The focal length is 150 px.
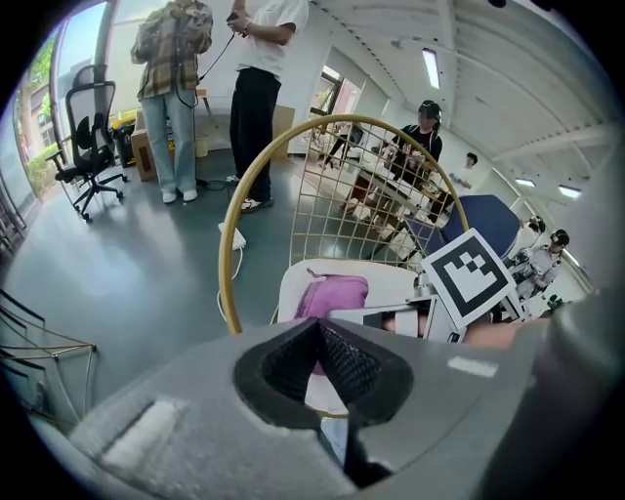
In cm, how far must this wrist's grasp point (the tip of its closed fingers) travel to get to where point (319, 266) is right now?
18.4

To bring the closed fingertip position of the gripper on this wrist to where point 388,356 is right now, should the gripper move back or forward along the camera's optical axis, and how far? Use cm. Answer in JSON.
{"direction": "back", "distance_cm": 6.0}

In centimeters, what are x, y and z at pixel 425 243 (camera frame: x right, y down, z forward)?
(51.2, -1.7, 58.9)

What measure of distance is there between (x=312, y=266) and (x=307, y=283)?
0.150 ft

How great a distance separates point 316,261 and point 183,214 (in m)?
1.11

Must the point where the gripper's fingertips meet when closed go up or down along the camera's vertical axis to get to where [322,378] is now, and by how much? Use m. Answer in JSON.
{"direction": "down", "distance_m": 0.114}

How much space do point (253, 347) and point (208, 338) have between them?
678 mm

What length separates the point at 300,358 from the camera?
0.08 meters

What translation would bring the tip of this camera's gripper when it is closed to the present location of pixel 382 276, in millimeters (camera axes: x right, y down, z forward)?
(157, 19, 227)

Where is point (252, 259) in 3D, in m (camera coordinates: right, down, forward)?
(-0.349, 0.068, 0.794)

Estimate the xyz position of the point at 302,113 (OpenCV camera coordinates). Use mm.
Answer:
(-228, -2508, 2200)

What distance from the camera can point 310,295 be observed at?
0.676 ft

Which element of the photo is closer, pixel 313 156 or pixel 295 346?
pixel 295 346

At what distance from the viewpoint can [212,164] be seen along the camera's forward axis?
135.6cm

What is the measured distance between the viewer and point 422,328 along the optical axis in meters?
0.10

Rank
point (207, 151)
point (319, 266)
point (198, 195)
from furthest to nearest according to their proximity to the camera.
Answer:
point (207, 151), point (198, 195), point (319, 266)

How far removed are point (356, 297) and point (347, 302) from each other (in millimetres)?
14

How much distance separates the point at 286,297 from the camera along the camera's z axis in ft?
0.69

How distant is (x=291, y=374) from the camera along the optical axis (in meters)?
0.07

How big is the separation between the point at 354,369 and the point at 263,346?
48mm

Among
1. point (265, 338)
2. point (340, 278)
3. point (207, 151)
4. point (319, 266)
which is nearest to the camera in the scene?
point (265, 338)

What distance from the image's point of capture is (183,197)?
92.0 cm

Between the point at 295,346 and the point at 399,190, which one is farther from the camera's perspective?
the point at 399,190

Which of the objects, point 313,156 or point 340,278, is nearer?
point 340,278

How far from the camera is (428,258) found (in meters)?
0.11

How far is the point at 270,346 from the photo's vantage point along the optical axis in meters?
0.06

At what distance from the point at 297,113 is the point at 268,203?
90.49 inches
